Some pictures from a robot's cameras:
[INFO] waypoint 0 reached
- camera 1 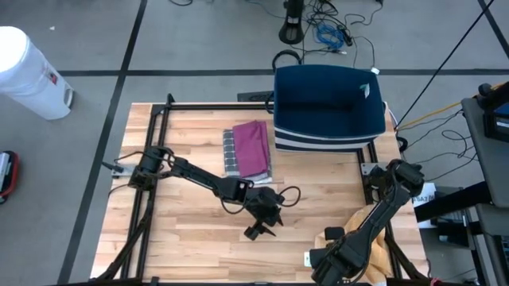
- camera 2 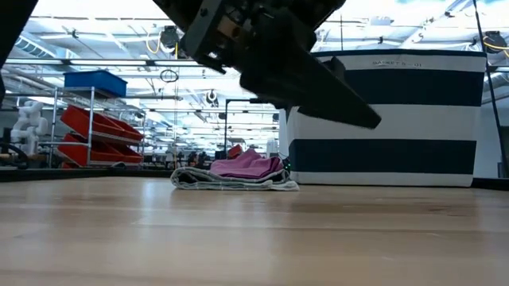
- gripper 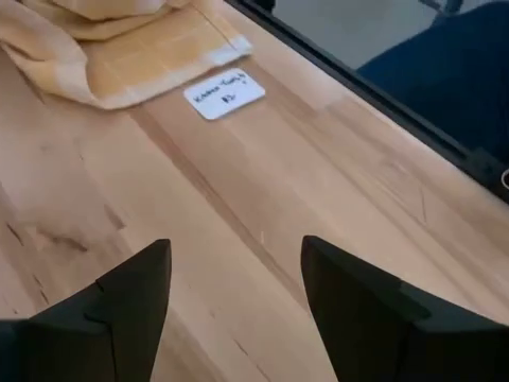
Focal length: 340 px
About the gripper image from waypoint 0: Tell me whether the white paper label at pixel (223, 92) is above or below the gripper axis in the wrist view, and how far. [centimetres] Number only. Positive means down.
-4.0
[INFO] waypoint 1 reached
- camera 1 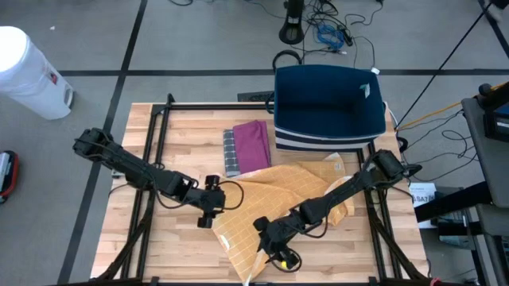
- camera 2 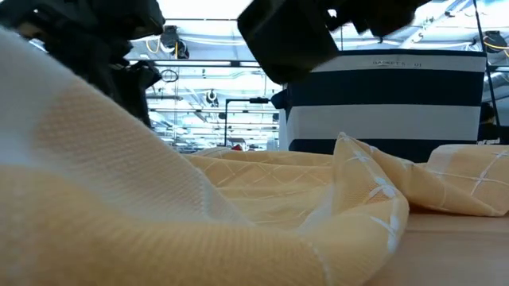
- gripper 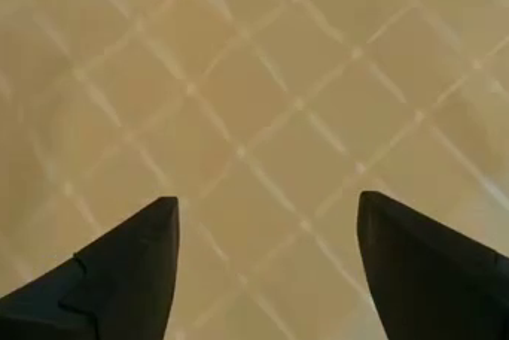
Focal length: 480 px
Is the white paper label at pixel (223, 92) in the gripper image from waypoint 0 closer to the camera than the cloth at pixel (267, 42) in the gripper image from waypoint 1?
No
